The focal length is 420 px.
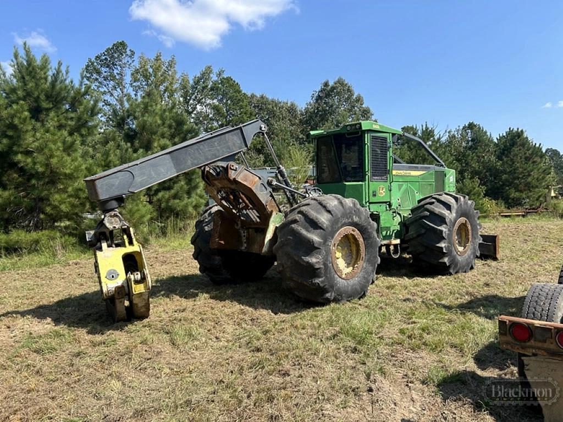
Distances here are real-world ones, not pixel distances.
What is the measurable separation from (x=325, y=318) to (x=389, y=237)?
303 centimetres

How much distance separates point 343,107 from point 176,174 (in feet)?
145

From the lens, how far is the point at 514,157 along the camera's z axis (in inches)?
970

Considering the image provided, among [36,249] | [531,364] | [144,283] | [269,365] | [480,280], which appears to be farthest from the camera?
[36,249]

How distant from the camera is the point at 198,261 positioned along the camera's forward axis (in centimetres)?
634

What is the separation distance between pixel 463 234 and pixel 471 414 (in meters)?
5.12

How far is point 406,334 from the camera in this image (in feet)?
13.4

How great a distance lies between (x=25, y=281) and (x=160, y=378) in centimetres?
528

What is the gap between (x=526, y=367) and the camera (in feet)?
8.63

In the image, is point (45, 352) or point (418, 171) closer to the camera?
point (45, 352)

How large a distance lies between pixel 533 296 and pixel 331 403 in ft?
5.35

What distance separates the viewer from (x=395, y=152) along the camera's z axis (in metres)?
18.2

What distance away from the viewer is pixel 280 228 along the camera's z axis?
5043 millimetres

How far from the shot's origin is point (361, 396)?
9.89ft

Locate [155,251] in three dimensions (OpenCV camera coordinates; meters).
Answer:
(-3.22, 1.03, 10.75)

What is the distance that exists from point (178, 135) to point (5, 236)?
5697mm

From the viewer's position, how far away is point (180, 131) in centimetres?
1329

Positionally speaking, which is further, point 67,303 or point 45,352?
point 67,303

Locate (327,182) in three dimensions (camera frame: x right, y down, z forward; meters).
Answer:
(0.79, -0.49, 7.15)

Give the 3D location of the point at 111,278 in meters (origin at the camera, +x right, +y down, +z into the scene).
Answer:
(-1.73, 0.69, 4.27)

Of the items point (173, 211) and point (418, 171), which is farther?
point (173, 211)

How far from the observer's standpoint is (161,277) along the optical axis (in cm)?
734

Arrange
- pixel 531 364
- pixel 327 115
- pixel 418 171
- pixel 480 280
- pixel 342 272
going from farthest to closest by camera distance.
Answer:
pixel 327 115 > pixel 418 171 > pixel 480 280 > pixel 342 272 > pixel 531 364
